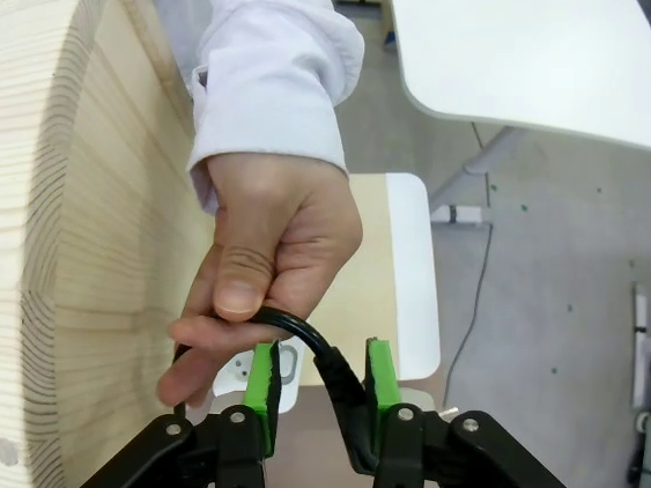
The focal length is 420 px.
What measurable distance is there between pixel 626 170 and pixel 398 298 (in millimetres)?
1780

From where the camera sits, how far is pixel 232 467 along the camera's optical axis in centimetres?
8.4

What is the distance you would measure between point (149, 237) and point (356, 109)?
4.427 feet

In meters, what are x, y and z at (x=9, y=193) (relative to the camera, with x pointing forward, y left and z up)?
(0.084, 0.079, 0.013)

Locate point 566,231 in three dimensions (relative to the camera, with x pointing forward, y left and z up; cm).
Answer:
(143.0, -92.8, 5.0)

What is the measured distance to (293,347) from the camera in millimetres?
328

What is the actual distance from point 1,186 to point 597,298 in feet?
5.762

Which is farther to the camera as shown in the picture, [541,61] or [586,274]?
[586,274]

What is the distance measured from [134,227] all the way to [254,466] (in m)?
0.117

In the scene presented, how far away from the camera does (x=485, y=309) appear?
134.8 cm

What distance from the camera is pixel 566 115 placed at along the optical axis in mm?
514

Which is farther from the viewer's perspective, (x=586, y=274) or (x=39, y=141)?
(x=586, y=274)

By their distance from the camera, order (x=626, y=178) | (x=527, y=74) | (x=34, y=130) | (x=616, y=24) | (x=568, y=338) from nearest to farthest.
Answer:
(x=34, y=130) < (x=527, y=74) < (x=616, y=24) < (x=568, y=338) < (x=626, y=178)

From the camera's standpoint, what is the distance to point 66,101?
9.9 centimetres

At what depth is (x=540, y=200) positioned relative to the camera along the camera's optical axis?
1445mm

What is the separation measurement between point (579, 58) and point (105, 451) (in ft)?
2.456

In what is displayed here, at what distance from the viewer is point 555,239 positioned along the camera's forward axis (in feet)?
4.654

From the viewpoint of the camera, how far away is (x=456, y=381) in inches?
51.09

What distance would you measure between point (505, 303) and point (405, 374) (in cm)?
114.1

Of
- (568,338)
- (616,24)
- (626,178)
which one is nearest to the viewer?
(616,24)

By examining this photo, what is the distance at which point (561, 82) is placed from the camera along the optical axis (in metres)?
0.525

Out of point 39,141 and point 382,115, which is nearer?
point 39,141

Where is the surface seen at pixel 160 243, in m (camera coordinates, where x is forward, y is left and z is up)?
(0.200, 0.083, 0.001)
